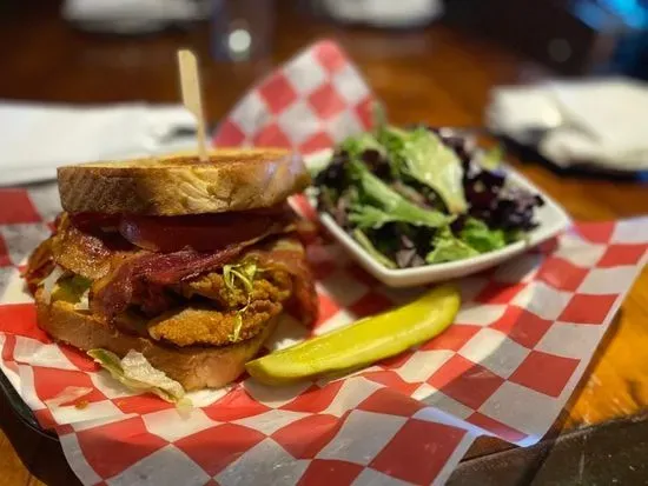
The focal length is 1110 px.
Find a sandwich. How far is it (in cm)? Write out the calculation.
Location: (174, 264)
Edge pixels: (33, 294), (309, 228)
Span in the image = sqrt((309 - 33)^2 + (294 - 228)^2) = 284 px
True span ≈ 12.4 cm
Depth = focal length * true span / span in the image = 1110 * 12.4 / 284 = 48.5 cm
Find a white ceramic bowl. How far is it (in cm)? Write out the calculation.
Location: (451, 268)
Edge pixels: (341, 243), (569, 224)
Span in the image = sqrt((569 - 341)^2 + (243 - 224)^2) = 229 px
True span ≈ 11.2 cm
Depth = focal length * true span / span in the image = 1110 * 11.2 / 229 = 54.3 cm
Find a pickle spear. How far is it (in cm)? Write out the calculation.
Location: (361, 339)
Edge pixels: (255, 377), (460, 304)
Span in the image = sqrt((460 - 255)^2 + (377 - 304)^2) = 218 px
True span ≈ 9.8 cm
Depth = focal length * true span / span in the image = 1110 * 9.8 / 218 = 49.9 cm
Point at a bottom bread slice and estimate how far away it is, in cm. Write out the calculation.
Location: (156, 353)
Edge pixels: (38, 320), (243, 367)
Span in the image = sqrt((243 - 38)^2 + (367 - 320)^2) = 210 px
True span ≈ 9.1 cm
Depth = focal length * true span / span in the image = 1110 * 9.1 / 210 = 48.1 cm
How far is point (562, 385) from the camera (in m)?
0.470
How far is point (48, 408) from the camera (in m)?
0.447
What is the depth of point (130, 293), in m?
0.465
